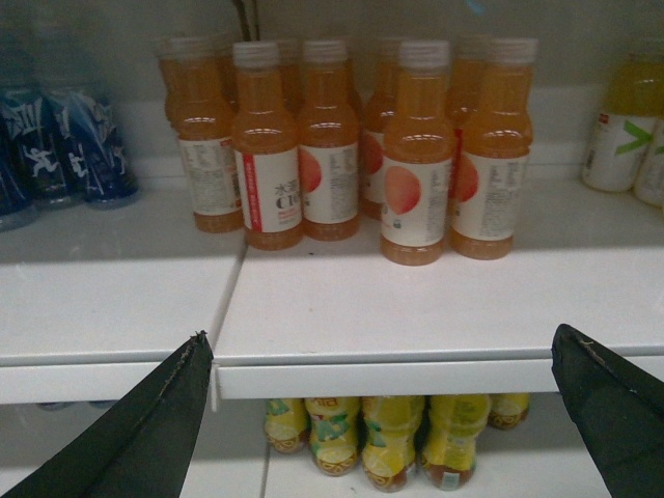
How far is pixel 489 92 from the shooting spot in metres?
0.358

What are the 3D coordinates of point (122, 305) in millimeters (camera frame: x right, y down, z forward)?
(-190, 39, 358)

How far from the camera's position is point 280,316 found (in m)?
0.353

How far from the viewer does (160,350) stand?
1.017 ft

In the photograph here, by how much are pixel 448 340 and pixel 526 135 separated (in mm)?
196

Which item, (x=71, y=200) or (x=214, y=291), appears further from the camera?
(x=71, y=200)

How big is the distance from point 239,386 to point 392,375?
0.389 ft

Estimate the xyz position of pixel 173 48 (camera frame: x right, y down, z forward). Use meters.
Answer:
(-0.159, -0.200, 0.388)

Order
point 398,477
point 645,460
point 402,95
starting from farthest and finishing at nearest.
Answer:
1. point 398,477
2. point 402,95
3. point 645,460

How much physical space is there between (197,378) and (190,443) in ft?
0.045

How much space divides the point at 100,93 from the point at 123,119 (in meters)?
0.057

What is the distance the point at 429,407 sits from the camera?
47.4 cm

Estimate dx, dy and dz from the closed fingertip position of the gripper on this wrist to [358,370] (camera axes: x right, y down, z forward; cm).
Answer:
(0.3, 6.2, 21.7)

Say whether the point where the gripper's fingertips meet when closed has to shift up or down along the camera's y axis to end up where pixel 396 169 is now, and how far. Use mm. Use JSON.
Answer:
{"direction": "up", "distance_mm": 104}

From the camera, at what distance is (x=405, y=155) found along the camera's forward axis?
0.362 metres

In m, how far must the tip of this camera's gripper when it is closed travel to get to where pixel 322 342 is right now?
0.231

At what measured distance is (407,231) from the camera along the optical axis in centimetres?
39.6

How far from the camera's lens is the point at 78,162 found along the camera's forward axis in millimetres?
500

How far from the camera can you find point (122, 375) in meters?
0.311

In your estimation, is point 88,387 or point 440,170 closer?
point 88,387

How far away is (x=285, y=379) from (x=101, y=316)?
6.54 inches

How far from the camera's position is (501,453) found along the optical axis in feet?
1.809

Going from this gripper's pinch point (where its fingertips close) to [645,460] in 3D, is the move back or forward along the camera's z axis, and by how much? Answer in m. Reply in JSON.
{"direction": "back", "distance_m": 0.025}

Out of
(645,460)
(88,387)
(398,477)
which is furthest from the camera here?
(398,477)

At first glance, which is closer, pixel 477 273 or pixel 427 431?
pixel 477 273

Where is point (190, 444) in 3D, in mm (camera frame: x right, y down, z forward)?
(-32, 39, 88)

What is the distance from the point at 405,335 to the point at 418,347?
15 millimetres
